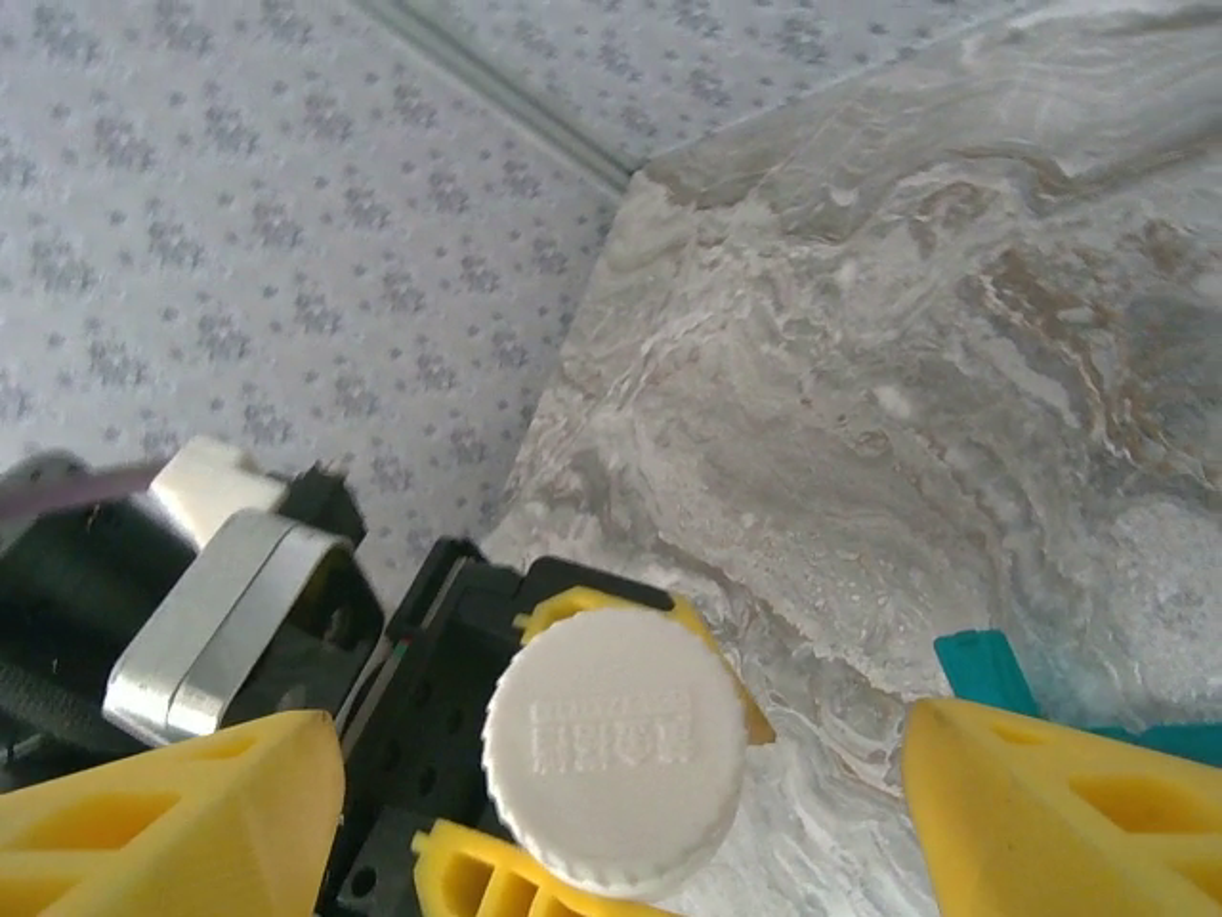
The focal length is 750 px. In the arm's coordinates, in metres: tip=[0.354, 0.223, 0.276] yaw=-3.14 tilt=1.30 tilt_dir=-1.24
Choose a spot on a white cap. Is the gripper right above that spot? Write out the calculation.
White cap: at (617, 725)
Spot straight below the gripper: right of the picture
Error right in the picture ≈ -0.016 m
Error up in the picture ≈ 0.010 m
Picture right, in the arm's axes = (cos(yaw), sin(yaw)) = (cos(-3.14), sin(-3.14)) = (-1.000, -0.002)
Picture up, in the arm's axes = (-sin(yaw), cos(yaw)) = (0.002, -1.000)
Move = error right × picture right + error up × picture up = -0.016 × (-1.000, -0.002) + 0.010 × (0.002, -1.000) = (0.016, -0.010) m
New position = tip + move = (0.354, 0.223) + (0.016, -0.010) = (0.370, 0.213) m
Distance to move = √(0.016² + (-0.010)²) = 0.019 m
Lined up (within 0.02 m)? 0.019 < 0.02, so yes
